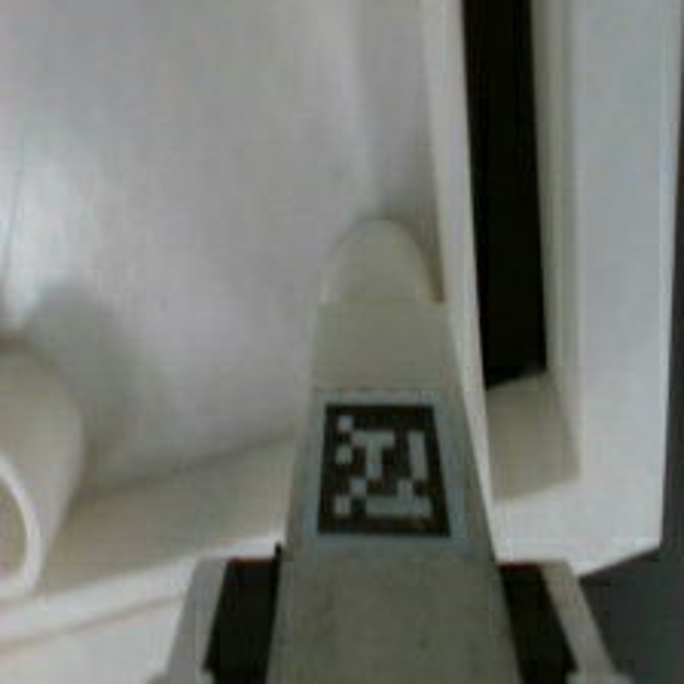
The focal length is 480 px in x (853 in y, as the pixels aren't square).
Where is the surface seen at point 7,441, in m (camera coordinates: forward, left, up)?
(0.133, 0.094, -0.016)

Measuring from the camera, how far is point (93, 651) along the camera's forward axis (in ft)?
0.480

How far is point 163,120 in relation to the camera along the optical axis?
126 mm

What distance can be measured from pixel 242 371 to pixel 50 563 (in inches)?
2.61

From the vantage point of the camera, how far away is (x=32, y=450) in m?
0.137

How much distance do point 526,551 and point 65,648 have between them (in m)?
0.136

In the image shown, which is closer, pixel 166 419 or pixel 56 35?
pixel 56 35

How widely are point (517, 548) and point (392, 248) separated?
2.23 inches

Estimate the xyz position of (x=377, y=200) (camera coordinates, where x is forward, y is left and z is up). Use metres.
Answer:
(0.129, -0.008, 0.021)

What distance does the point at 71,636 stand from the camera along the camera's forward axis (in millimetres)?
145

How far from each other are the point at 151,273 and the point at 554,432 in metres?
0.114

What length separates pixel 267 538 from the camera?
0.430 ft

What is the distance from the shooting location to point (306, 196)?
130 mm

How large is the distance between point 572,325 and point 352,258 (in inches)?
2.05

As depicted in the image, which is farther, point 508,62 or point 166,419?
point 166,419

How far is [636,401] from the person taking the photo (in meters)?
0.115

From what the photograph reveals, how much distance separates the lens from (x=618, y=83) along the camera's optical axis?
3.74 inches

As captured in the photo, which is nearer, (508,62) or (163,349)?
(508,62)

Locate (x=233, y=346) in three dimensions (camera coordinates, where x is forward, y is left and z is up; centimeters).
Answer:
(14.3, 3.4, -0.2)

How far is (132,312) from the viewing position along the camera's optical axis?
0.142 metres

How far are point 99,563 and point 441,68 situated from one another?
0.406ft
